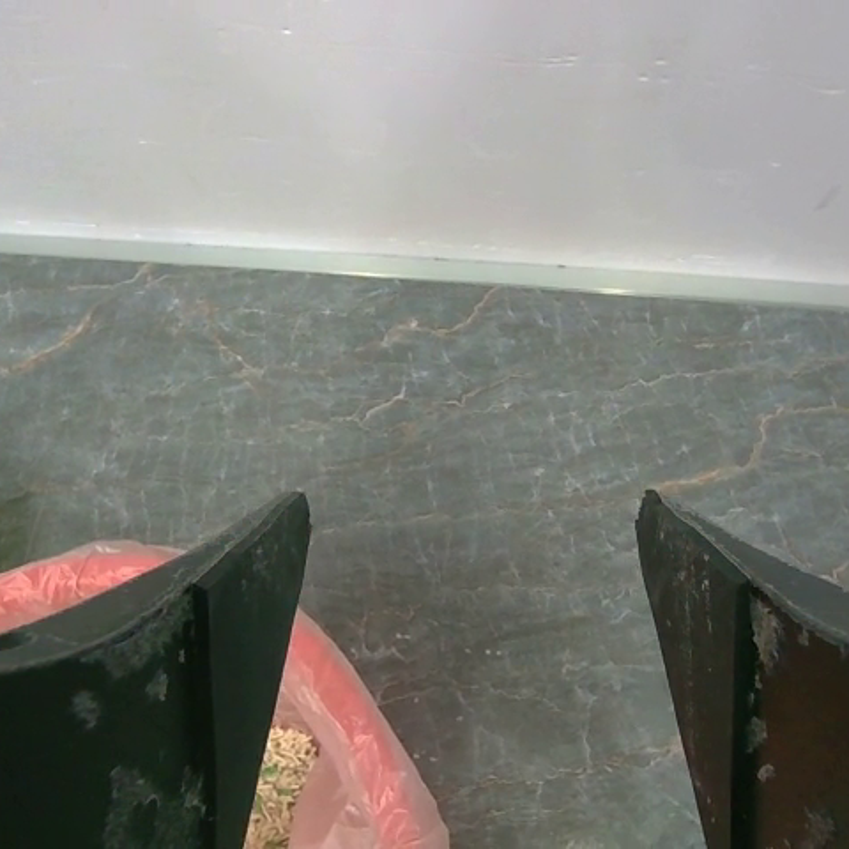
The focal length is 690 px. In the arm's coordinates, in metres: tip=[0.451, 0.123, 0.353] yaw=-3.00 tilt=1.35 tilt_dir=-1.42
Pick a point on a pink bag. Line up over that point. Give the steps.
Pink bag: pixel (367, 800)
Where the gripper would land: (495, 685)
Offset right in the image ≈ -0.040 m
Offset up in the image ≈ -0.059 m
Image right, in the arm's axes = (cos(yaw), sin(yaw)) = (cos(-3.00), sin(-3.00)) = (-0.990, -0.141)
Image up, in the arm's axes = (-sin(yaw), cos(yaw)) = (0.141, -0.990)
Move = offset right × image right + offset up × image up = -0.040 × (-0.990, -0.141) + (-0.059) × (0.141, -0.990) = (0.031, 0.064) m
New position = tip + move = (0.451, 0.123) + (0.031, 0.064) = (0.482, 0.187) m
Distance to move = √(0.031² + 0.064²) = 0.071 m
Lined up before moving (within 0.02 m)? 0.071 ≥ 0.02, so no
